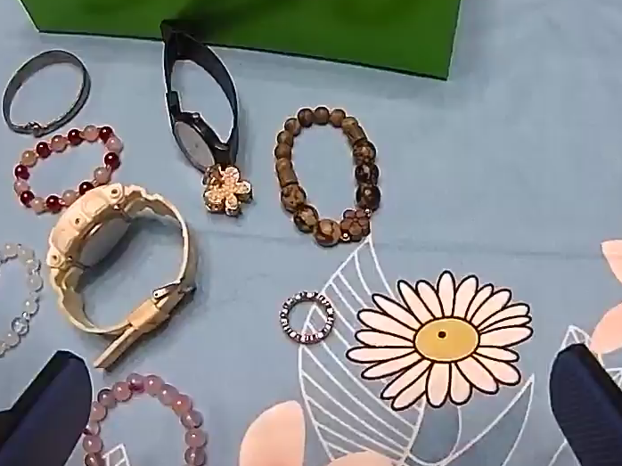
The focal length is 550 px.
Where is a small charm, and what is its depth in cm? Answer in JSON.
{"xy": [320, 301], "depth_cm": 22.8}
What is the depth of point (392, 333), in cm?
22.3
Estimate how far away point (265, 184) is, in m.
0.262
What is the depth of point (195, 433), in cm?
20.5
